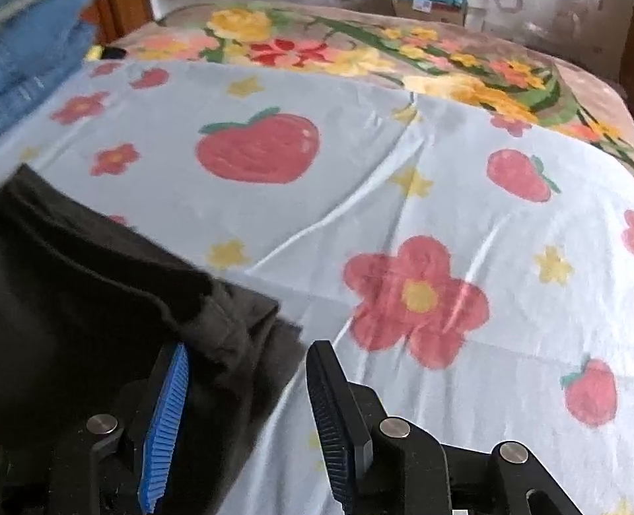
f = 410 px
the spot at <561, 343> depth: 163 mm.
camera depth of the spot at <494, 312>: 174 mm.
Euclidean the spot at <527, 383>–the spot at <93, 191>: 254 mm.
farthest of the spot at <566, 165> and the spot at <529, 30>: The spot at <529, 30>.
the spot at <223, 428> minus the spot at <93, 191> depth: -95 mm.
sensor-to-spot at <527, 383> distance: 152 mm.
